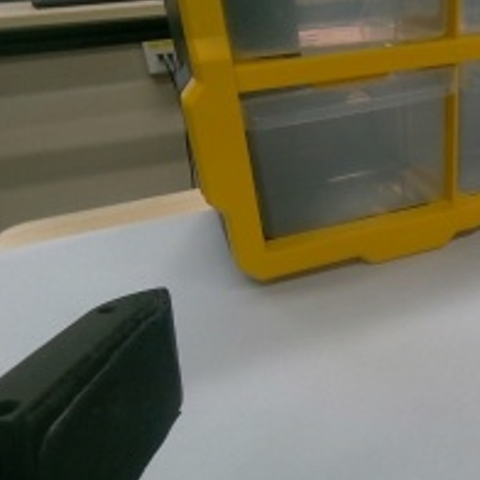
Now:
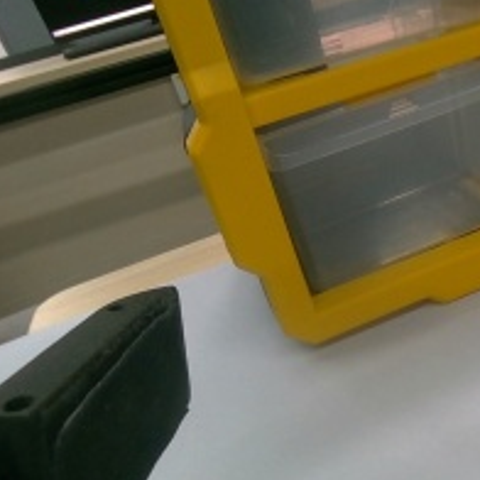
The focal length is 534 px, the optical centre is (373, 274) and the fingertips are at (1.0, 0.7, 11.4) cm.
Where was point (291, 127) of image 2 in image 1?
[268, 97]
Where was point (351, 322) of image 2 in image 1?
[294, 266]
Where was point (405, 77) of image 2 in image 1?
[364, 73]
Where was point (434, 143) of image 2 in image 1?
[382, 133]
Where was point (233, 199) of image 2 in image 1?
[214, 147]
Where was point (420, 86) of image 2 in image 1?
[374, 83]
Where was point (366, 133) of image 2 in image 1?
[327, 112]
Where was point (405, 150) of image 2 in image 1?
[356, 133]
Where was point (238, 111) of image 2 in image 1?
[228, 77]
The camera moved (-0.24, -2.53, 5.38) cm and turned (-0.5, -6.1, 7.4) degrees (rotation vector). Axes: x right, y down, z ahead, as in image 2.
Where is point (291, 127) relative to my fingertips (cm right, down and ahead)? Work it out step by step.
Match in image 1: (268, 97)
Lens distortion: small
With the camera's turn undone = (268, 97) rotated by (0.5, 6.1, -7.4) degrees = (304, 106)
Disparity in y = 106 - 127 = -21 px
Pixels from centre = 106 - 274 = -168 px
Depth = (focal length * move down - pixels from centre * move ahead) / disparity = (534 * (-2.53) - (-168) * 5.38) / (-21) = (-1351.02 - (-903.84)) / (-21) = -447.18 / (-21) = 21.3 cm
Right of the camera = (x - centre x) * depth / focal length = (291 - 373) * 21.3 / 534 = -3.3 cm
Down from the camera = (y - centre y) * depth / focal length = (127 - 274) * 21.3 / 534 = -5.9 cm
Offset = (right, down, depth) - fingertips = (-3.3, -5.9, 21.3) - (1.0, 0.7, 11.4) = (-4.3, -6.6, 9.9) cm
Would closing now pinch that exact spot? no
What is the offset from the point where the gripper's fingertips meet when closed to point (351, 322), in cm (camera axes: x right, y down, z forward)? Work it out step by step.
Match in image 1: (294, 266)
Lens distortion: small
With the camera's turn undone = (294, 266) rotated by (0.5, 6.1, -7.4) degrees = (351, 268)
Disparity in y = 268 - 322 = -54 px
Pixels from centre = 268 - 274 = -6 px
Depth = (focal length * move down - pixels from centre * move ahead) / disparity = (534 * (-2.53) - (-6) * 5.38) / (-54) = (-1351.02 - (-32.28)) / (-54) = -1318.74 / (-54) = 24.4 cm
Right of the camera = (x - centre x) * depth / focal length = (351 - 373) * 24.4 / 534 = -1.0 cm
Down from the camera = (y - centre y) * depth / focal length = (322 - 274) * 24.4 / 534 = 2.2 cm
Offset = (right, down, depth) - fingertips = (-1.0, 2.2, 24.4) - (1.0, 0.7, 11.4) = (-2.0, 1.5, 13.0) cm
Would closing now pinch that exact spot? no
